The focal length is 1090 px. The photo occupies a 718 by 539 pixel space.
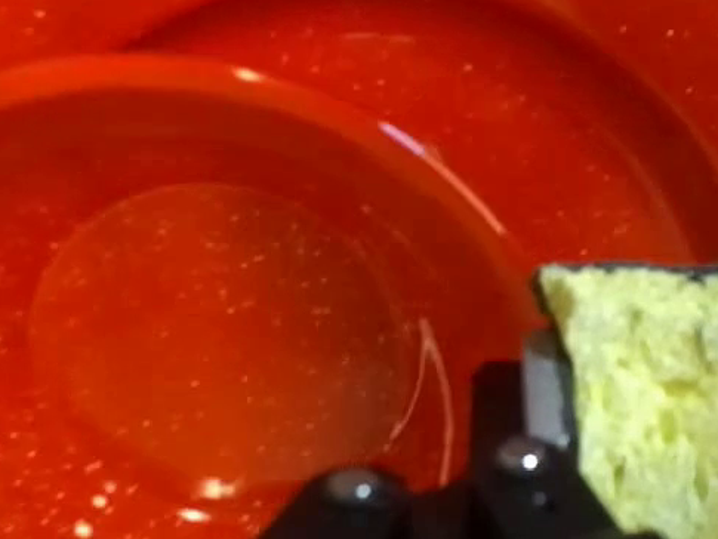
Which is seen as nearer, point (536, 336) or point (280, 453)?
point (536, 336)

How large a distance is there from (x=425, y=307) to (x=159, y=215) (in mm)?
63

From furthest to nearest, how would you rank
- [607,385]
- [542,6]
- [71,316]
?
[71,316] → [542,6] → [607,385]

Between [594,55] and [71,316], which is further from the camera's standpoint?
[71,316]

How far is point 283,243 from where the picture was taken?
0.25 meters

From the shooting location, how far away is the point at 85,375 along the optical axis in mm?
265

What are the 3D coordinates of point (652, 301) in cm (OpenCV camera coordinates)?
(4.2, 0.5, 15.1)

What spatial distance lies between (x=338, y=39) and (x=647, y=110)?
6.9 cm

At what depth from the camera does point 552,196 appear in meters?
0.25

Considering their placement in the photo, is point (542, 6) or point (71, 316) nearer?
point (542, 6)

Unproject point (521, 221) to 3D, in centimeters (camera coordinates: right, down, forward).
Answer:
(3.8, -1.1, 25.0)

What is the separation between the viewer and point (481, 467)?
0.411 feet

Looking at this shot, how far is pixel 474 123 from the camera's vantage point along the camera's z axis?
24.2cm

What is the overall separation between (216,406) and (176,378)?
1.1cm

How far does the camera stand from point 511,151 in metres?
0.24

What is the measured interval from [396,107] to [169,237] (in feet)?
0.19

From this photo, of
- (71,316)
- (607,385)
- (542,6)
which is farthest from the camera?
(71,316)

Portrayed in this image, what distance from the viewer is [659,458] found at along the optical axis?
14.9cm

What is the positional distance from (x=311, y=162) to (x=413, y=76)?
3.0 centimetres

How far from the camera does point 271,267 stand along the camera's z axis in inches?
9.99

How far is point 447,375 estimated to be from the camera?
25.4 centimetres

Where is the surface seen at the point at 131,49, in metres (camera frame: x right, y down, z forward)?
(-0.047, -0.046, 0.235)

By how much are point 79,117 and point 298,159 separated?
0.144 ft
